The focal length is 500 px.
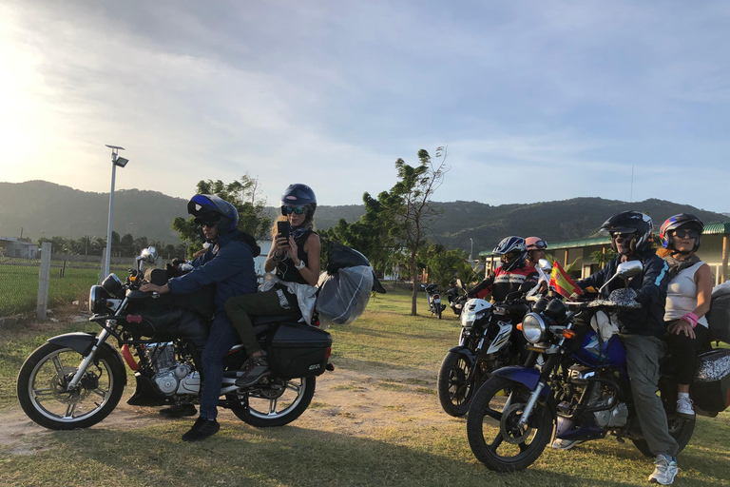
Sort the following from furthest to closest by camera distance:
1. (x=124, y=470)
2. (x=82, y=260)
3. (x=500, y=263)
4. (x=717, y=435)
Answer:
(x=82, y=260) > (x=500, y=263) > (x=717, y=435) > (x=124, y=470)

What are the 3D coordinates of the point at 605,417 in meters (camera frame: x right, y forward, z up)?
(1.88, 3.88, -1.36)

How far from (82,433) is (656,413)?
4.52m

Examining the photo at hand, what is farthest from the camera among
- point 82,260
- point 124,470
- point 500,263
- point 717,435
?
point 82,260

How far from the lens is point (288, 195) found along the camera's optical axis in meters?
4.59

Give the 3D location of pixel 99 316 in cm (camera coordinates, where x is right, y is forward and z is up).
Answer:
(-224, 418, -61)

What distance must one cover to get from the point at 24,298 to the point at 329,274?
9.07 meters

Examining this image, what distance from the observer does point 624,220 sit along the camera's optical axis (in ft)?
13.4

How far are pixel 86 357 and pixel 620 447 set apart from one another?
4786 millimetres

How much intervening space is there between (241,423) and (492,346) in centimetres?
264

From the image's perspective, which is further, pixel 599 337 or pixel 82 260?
pixel 82 260

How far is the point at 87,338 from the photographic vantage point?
4.16 meters

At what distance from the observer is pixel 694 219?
14.0 feet

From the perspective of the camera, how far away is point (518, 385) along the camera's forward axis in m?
3.74

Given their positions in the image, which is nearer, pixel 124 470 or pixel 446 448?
pixel 124 470

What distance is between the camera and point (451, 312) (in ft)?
77.3

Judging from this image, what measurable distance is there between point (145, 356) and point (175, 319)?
16.3 inches

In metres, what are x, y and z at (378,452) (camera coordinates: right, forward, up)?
(0.11, 4.02, -1.69)

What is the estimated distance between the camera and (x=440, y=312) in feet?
62.7

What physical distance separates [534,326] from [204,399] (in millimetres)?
2730

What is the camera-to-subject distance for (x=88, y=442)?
3.81 metres

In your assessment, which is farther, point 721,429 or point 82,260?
point 82,260

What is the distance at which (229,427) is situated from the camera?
14.7 ft
